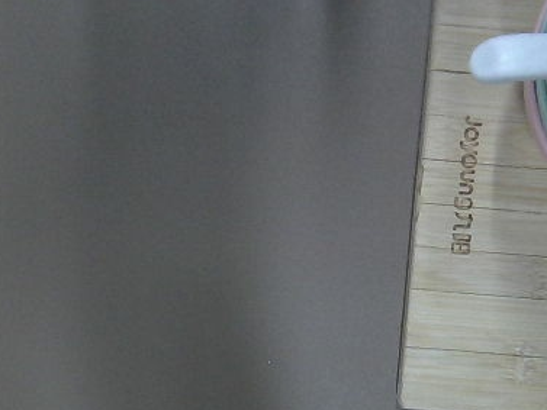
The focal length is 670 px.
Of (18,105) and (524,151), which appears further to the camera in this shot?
(18,105)

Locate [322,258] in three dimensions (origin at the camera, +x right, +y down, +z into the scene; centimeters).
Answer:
(2.7, 2.9, 35.9)

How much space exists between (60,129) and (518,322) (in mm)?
262

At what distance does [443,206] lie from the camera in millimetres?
339

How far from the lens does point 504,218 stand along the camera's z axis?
33.7cm

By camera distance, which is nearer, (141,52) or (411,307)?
(411,307)

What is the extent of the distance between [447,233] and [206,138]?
0.448 ft

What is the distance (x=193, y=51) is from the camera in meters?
0.366

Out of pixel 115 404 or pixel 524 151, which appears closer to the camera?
pixel 524 151

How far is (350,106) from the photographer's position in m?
0.358

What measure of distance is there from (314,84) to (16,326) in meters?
0.206

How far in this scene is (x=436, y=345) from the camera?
0.340 metres

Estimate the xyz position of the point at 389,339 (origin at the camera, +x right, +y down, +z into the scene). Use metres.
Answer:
(0.063, 0.073, 0.356)

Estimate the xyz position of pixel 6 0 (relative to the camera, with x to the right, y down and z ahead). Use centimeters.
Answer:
(-13.9, -10.6, 37.4)

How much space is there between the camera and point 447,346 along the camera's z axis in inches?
13.38

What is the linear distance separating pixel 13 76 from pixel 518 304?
0.291 meters

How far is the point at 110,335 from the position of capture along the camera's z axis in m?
0.369

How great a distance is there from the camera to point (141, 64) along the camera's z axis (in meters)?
0.368

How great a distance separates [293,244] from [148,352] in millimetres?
98

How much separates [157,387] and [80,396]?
0.042 metres

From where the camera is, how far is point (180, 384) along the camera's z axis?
366 millimetres
